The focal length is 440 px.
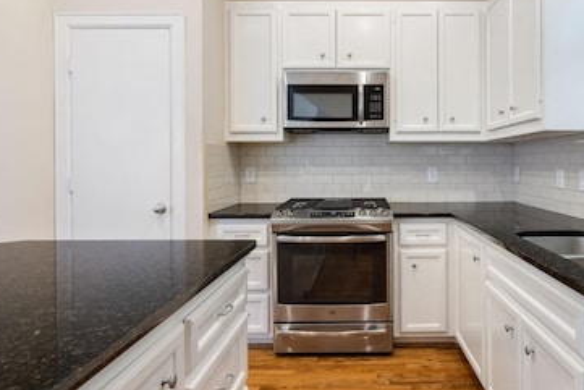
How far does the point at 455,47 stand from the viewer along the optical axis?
3.03 metres

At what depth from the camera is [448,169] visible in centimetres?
337

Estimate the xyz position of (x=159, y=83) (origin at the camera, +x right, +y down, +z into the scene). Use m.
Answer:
(-0.82, -0.72, 2.94)

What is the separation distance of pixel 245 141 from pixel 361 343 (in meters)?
1.66

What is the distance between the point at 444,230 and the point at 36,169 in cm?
262

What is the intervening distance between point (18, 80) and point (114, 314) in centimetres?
249

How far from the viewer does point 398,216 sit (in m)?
2.86

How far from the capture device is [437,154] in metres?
3.38

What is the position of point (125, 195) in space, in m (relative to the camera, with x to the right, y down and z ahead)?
(-1.03, -0.01, 3.01)

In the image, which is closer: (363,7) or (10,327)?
(10,327)

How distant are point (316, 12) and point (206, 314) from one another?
2.51m

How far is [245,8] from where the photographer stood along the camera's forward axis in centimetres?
325

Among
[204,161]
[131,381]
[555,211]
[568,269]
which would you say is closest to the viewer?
[131,381]

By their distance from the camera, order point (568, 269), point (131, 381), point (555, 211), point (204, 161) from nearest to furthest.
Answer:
point (131, 381) < point (568, 269) < point (555, 211) < point (204, 161)

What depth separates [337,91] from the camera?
3.11 meters

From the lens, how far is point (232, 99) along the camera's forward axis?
3307mm

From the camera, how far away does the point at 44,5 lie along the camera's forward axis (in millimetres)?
2987

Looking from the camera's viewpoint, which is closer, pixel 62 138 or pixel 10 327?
pixel 10 327

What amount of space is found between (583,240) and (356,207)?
1.48m

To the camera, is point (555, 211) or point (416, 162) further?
point (416, 162)

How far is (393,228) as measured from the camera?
287 centimetres

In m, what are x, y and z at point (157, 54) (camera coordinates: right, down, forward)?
(-0.82, -0.90, 2.92)

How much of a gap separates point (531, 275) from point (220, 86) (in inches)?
96.9
